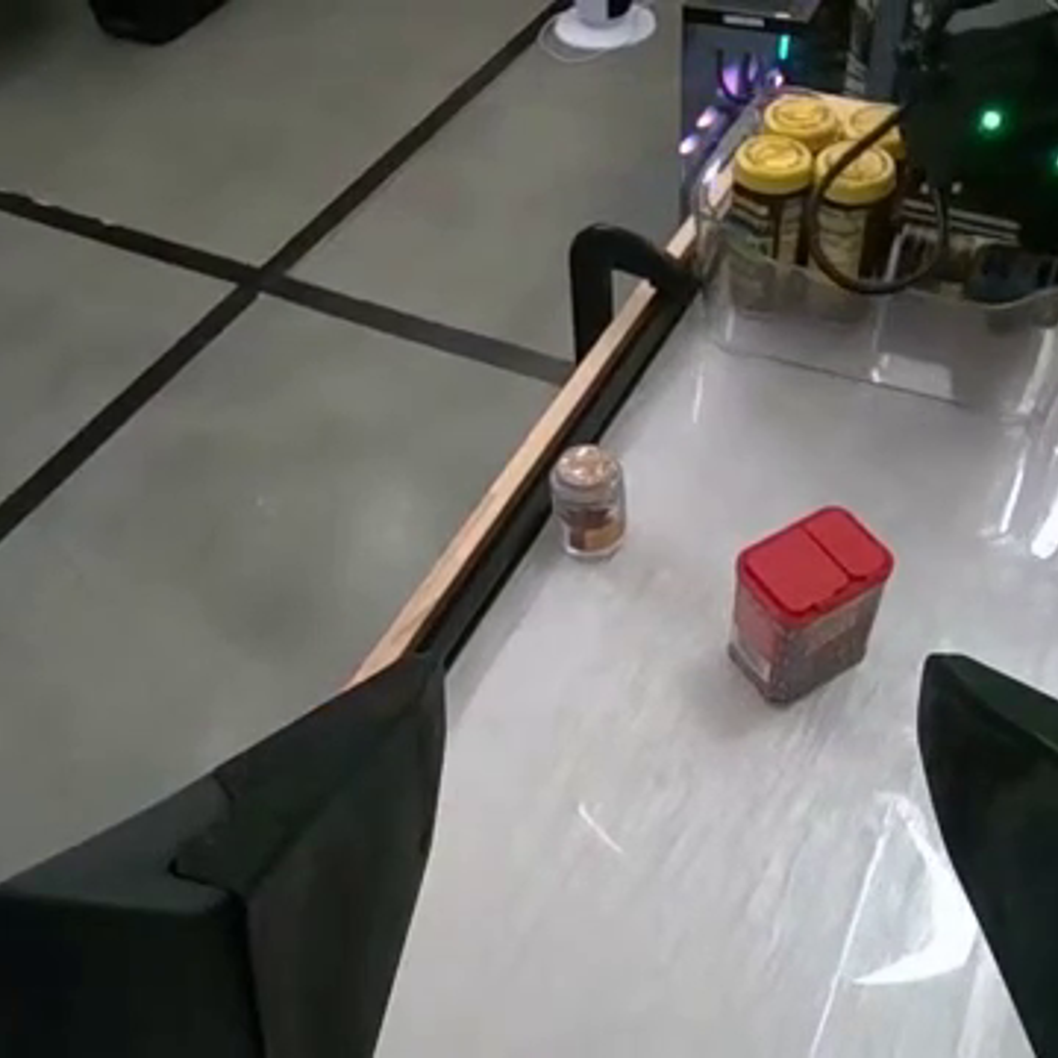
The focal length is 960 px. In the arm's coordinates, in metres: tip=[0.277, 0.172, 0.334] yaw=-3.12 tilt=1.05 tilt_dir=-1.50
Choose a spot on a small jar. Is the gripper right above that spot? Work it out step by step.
Small jar: pixel (589, 474)
Spot straight below the gripper: below the image
Gap right in the image ~ -0.046 m
Gap up in the image ~ 0.301 m
Image right, in the arm's axes = (cos(yaw), sin(yaw)) = (cos(-3.12), sin(-3.12)) = (-1.000, -0.022)
Image up, in the arm's axes = (-sin(yaw), cos(yaw)) = (0.022, -1.000)
Move = gap right * image right + gap up * image up = -0.046 * (-1.000, -0.022) + 0.301 * (0.022, -1.000) = (0.053, -0.300) m
Goal = tip + move = (0.277, 0.172) + (0.053, -0.300) = (0.330, -0.128) m
Distance to move = sqrt(0.053**2 + (-0.300)**2) = 0.305 m
Lined up (within 0.02 m)? 0.305 >= 0.02, so no
